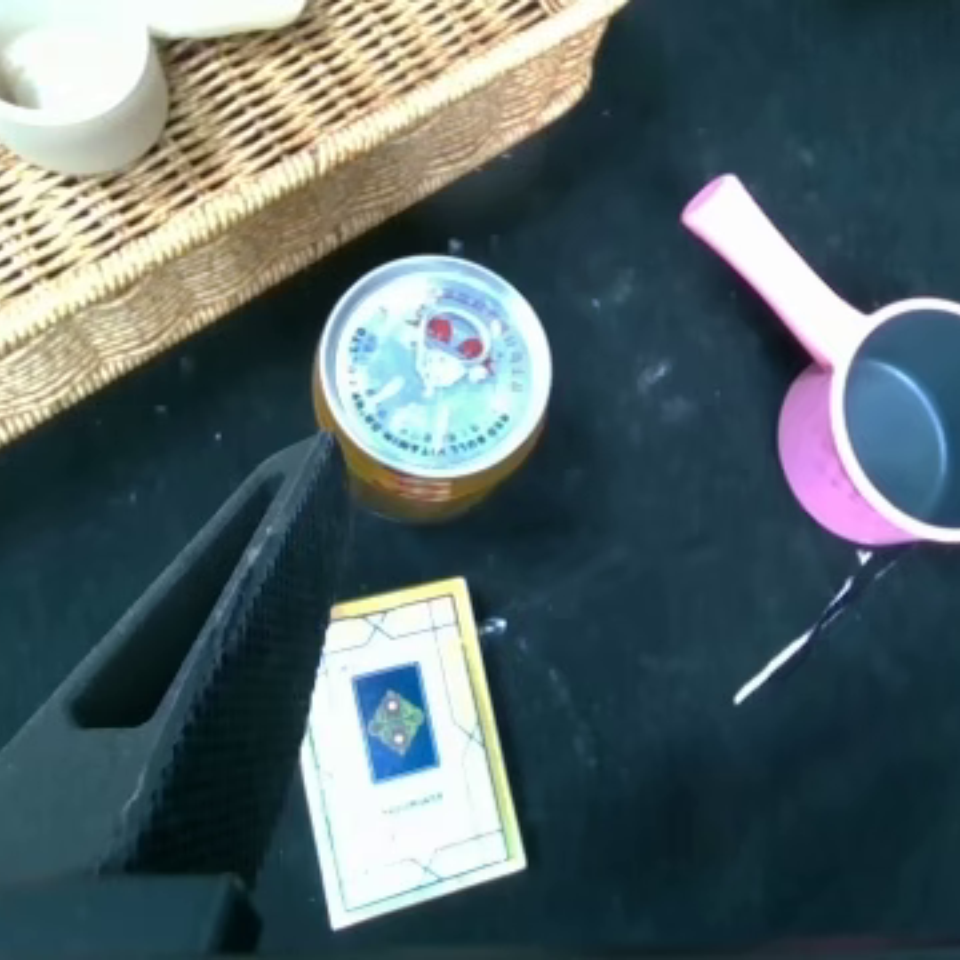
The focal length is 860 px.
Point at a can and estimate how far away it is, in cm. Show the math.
Pixel: (433, 377)
Endpoints: (379, 267), (487, 491)
Apparent size = √((487 - 379)² + (491 - 267)²) = 249 px
Real size ≈ 6.5 cm
Distance = focal length · real size / apparent size = 860 · 6.5 / 249 = 22.4 cm
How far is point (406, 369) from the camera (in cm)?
22.3
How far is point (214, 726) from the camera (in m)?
0.08
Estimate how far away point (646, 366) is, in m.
0.33
